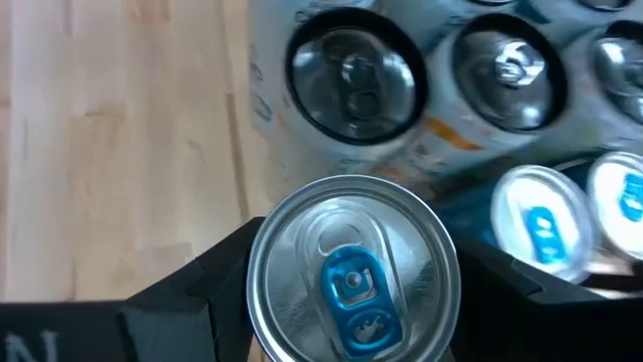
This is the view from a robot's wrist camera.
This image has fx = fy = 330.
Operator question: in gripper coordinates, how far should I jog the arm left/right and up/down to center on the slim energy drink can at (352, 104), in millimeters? right: 1 millimeter; up: 40 millimeters
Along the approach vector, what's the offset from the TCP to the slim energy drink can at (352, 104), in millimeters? around 20 millimeters
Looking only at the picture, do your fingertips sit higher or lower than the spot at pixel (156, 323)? higher
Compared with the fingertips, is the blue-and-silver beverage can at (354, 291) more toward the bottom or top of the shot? bottom
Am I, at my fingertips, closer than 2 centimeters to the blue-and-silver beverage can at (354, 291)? no
